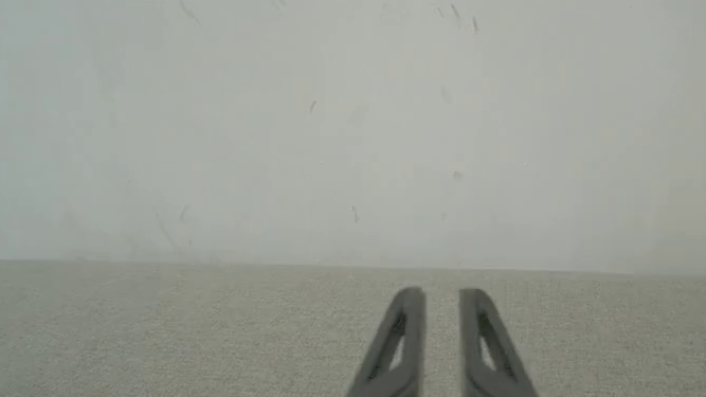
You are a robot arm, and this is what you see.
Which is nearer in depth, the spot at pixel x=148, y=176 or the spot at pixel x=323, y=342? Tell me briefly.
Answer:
Going with the spot at pixel x=323, y=342.
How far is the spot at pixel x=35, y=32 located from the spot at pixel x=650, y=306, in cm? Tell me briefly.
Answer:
Somewhere around 69.9 cm.
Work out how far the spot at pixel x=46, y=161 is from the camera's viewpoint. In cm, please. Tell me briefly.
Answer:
It's about 73.8 cm away.
